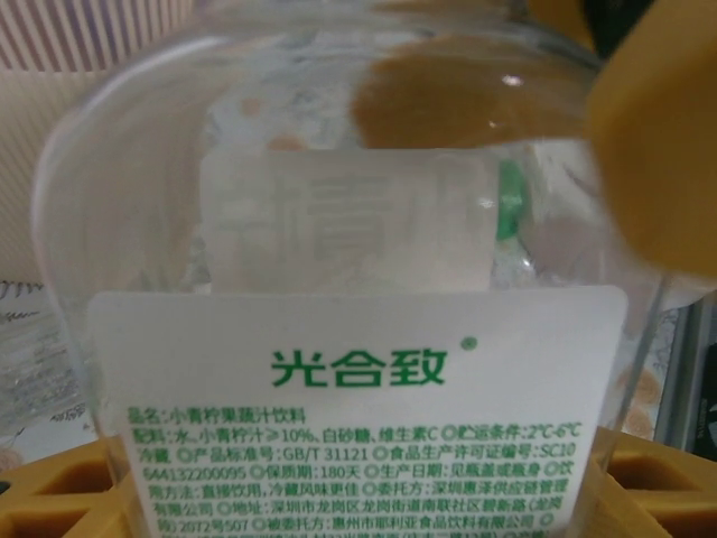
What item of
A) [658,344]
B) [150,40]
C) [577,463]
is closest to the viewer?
[577,463]

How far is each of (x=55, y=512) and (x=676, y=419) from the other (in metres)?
0.483

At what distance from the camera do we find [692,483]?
0.203 ft

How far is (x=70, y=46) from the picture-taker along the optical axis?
0.174m

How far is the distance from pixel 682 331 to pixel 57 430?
0.565 m

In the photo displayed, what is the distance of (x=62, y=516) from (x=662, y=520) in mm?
79

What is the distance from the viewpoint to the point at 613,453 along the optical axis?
71mm

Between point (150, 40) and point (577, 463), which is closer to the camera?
point (577, 463)

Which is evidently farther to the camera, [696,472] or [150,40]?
[150,40]

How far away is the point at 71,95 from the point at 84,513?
0.632 feet

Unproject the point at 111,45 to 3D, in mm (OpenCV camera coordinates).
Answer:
(-99, -92, 179)

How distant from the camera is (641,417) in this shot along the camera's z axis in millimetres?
386

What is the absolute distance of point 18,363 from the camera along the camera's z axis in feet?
0.974

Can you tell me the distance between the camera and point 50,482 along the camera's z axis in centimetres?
6.6

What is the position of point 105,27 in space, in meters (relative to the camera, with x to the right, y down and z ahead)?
(-0.097, -0.095, 0.172)

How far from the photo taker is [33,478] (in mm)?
66

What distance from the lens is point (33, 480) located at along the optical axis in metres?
0.065
